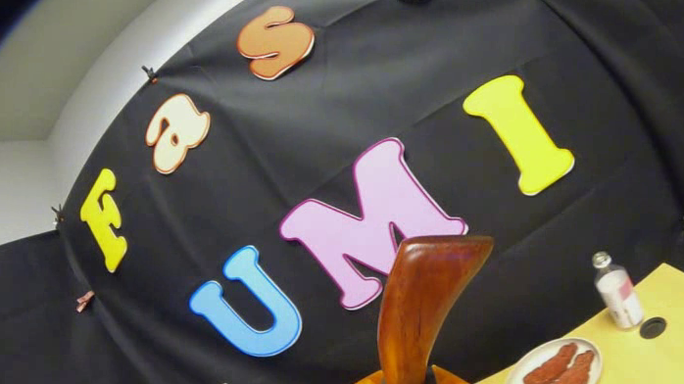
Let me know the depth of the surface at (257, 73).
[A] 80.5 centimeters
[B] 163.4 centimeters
[A]
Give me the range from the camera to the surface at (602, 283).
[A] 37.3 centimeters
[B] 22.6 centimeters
[A]
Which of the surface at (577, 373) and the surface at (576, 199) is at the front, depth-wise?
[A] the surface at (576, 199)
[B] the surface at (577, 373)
[B]
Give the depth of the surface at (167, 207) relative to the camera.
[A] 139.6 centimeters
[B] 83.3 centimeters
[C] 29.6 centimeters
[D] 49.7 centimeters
[B]
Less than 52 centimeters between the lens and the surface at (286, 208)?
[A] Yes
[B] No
[B]
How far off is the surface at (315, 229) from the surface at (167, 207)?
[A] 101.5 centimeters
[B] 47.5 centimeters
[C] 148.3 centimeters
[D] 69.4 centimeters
[B]
